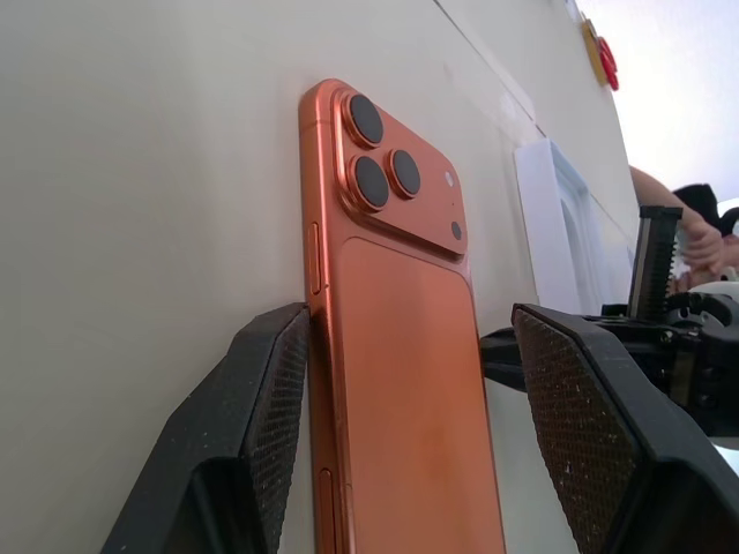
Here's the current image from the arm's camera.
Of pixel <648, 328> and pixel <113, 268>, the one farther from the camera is pixel <648, 328>.
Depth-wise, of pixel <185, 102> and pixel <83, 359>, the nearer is pixel <83, 359>.
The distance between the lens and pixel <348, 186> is 0.12 m.
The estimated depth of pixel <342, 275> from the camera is 0.11 m.
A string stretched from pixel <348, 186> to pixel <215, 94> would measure 0.04 m.
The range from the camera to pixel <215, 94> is 0.10 m.
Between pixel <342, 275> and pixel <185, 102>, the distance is 0.05 m.
